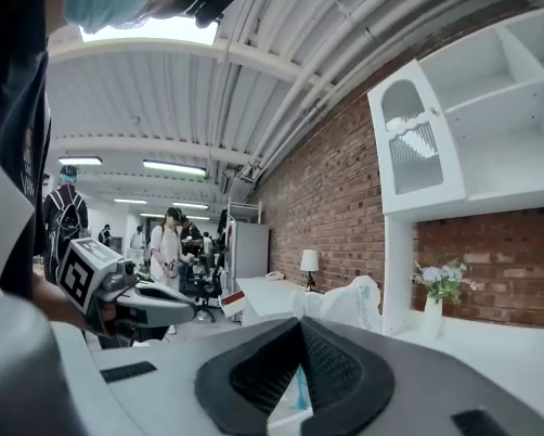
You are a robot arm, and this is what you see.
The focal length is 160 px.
Question: Of the two, the spot at (x=344, y=277) and the spot at (x=212, y=281), which one is farther back?
Answer: the spot at (x=212, y=281)

Question: How much is the distance from the spot at (x=212, y=281) to the spot at (x=344, y=277)?
Answer: 6.6 feet

Question: Given the spot at (x=255, y=179) and the spot at (x=379, y=98), return the one farther from the camera.
Answer: the spot at (x=255, y=179)

Question: How far away does the spot at (x=180, y=200) sit from the point where this was shot?
Answer: 16.4 feet

Question: What's the camera depth reading for the spot at (x=256, y=112)?
Answer: 7.1 feet

Question: How far off is the spot at (x=361, y=206) from whoever took this picture?
Answer: 3.4 feet

Question: In three-dimensional space, how far apart are the spot at (x=256, y=112) and the spot at (x=255, y=179)?
Answer: 4.6 feet

